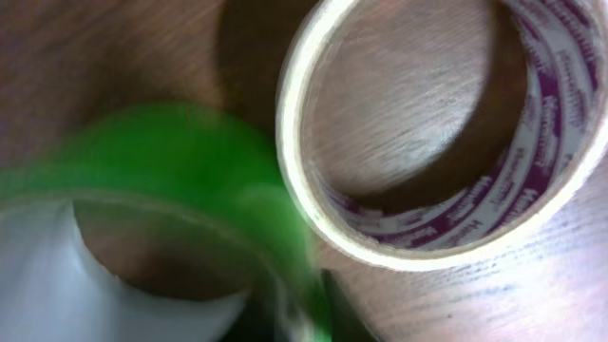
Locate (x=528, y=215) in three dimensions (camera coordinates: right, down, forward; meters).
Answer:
(0.070, 0.014, 0.094)

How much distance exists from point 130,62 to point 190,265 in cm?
7.6

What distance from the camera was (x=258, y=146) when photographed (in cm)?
10.0

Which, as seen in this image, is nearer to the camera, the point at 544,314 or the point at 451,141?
the point at 451,141

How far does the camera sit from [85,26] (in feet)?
0.279

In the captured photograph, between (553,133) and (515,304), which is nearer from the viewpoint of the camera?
(553,133)

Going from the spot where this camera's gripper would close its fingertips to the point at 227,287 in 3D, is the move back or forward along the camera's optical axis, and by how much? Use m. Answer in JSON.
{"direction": "forward", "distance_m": 0.030}

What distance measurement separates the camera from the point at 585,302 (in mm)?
149

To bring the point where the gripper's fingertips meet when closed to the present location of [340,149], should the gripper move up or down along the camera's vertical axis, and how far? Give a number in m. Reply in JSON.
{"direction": "up", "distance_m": 0.042}

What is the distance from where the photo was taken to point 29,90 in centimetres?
9.1

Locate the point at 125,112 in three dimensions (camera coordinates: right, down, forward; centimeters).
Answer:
(-5.4, -1.8, 9.5)

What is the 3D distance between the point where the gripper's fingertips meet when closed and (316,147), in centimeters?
4.4

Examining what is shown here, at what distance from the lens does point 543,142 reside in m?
0.097

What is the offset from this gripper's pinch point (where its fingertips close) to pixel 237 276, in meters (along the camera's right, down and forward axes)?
(-0.025, 0.008, 0.027)

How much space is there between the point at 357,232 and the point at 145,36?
8.5 centimetres

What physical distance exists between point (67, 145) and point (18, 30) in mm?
33

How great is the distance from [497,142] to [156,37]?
117 mm

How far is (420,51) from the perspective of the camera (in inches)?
3.74

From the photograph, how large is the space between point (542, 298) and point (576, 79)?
0.113 m

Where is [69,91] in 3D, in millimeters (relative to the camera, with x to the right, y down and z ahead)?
(-69, -23, 92)

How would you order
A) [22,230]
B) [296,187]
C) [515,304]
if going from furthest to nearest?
1. [515,304]
2. [22,230]
3. [296,187]

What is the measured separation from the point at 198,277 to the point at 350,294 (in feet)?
0.211

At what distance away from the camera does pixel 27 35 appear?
0.279 feet

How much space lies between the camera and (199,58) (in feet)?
0.298

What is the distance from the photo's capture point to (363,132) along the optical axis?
0.104 metres

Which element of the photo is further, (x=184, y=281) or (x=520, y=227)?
(x=184, y=281)

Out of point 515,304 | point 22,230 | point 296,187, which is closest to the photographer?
point 296,187
